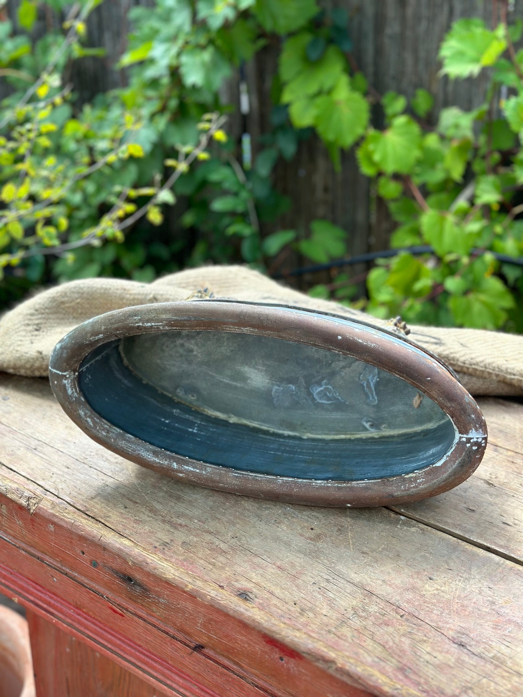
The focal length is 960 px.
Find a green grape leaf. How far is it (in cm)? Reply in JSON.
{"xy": [342, 114], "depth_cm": 126.2}
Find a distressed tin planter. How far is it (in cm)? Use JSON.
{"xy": [269, 400], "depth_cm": 70.9}
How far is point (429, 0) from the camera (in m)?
1.244
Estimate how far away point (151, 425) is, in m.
0.707
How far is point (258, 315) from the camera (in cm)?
63.1
